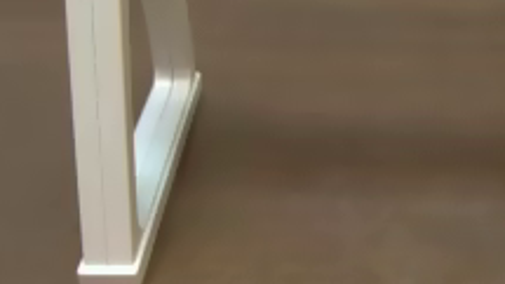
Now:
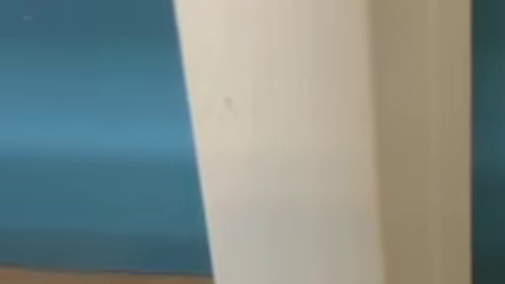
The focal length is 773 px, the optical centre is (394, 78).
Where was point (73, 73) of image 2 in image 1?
out of view
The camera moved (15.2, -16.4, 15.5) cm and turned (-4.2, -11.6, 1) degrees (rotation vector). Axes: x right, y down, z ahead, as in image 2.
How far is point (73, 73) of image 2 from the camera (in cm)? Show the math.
Match in image 1: out of view, so can't triangulate
Depth ≈ 9.9 cm
